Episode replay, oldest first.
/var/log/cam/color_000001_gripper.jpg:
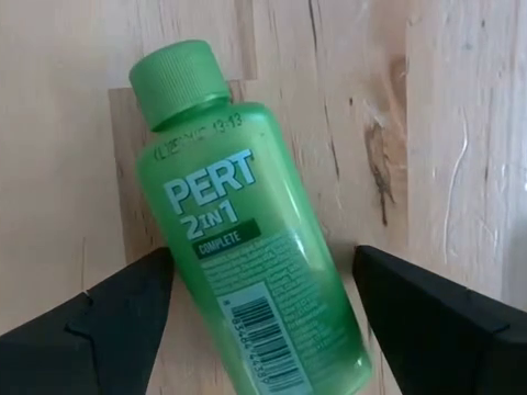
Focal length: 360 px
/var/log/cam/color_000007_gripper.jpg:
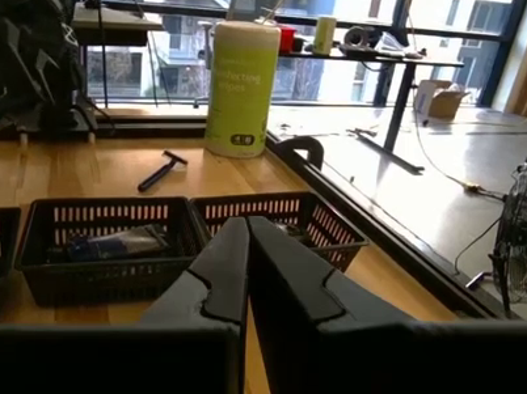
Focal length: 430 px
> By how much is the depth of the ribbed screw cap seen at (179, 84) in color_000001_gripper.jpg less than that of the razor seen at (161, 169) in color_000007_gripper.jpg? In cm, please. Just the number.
53.5
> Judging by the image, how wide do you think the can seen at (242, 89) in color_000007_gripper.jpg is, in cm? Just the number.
9.9
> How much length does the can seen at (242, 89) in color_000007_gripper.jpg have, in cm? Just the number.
21.6
